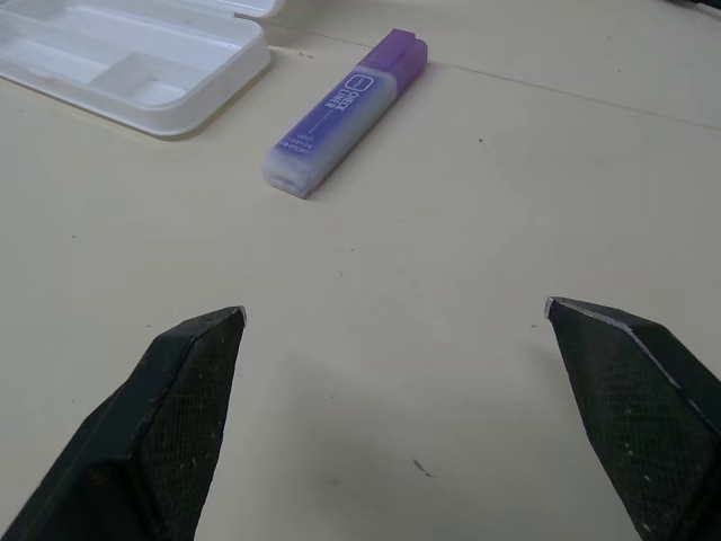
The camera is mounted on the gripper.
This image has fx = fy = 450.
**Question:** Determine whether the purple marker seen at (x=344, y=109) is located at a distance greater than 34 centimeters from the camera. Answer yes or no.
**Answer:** no

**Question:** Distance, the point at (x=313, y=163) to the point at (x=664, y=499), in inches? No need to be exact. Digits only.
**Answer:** 6

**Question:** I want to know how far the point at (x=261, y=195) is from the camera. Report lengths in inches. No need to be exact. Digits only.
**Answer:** 8

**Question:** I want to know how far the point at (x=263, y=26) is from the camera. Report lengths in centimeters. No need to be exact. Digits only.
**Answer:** 29

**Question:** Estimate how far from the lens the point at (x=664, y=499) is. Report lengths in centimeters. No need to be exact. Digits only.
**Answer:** 6

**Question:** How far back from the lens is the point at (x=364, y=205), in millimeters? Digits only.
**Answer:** 192

